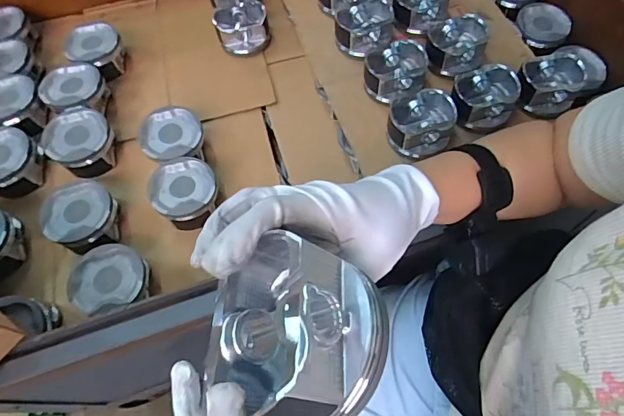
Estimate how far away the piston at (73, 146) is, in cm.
67.6
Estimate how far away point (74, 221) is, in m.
0.593
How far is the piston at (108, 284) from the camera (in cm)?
57.5
